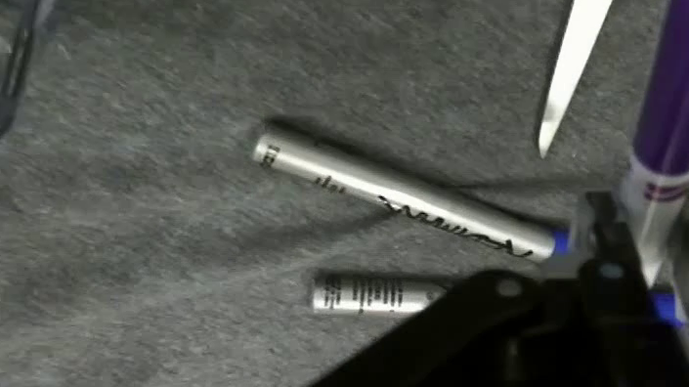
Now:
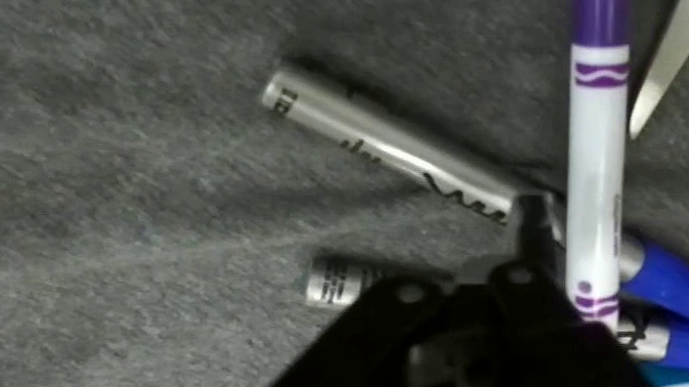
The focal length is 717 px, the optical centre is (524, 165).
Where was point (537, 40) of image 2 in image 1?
[460, 95]
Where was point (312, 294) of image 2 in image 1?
[317, 305]
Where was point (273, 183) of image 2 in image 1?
[278, 224]
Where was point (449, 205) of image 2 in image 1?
[413, 224]
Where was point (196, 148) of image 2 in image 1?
[220, 205]
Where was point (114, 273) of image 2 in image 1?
[164, 307]
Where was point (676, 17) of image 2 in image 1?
[559, 65]
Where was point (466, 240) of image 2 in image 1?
[429, 250]
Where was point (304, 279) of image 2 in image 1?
[309, 295]
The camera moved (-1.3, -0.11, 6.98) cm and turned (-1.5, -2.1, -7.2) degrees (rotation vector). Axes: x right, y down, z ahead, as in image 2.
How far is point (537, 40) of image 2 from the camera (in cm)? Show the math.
Same point in image 1: (460, 95)
Lens distortion: small
Corrected for the turn = (460, 95) rotated by (1.5, 2.1, 7.2) degrees = (497, 70)
Disparity in x = 497 − 537 = -40 px
Pixels from centre = 497 − 524 = -27 px
Depth = (focal length × move right − pixels from centre × move ahead) ÷ disparity = (717 × (-1.3) − (-27) × 6.98) ÷ (-40) = (-932.1 − (-188.46)) ÷ (-40) = -743.64 ÷ (-40) = 18.6 cm
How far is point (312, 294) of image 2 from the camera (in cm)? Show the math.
Same point in image 1: (317, 305)
Lens distortion: small
Corrected for the turn = (317, 305) rotated by (1.5, 2.1, 7.2) degrees = (331, 259)
Disparity in y = 259 − 294 = -35 px
Pixels from centre = 259 − 165 = 94 px
Depth = (focal length × move down − pixels from centre × move ahead) ÷ disparity = (717 × (-0.11) − 94 × 6.98) ÷ (-35) = (-78.87 − 656.12) ÷ (-35) = -734.99 ÷ (-35) = 21.0 cm
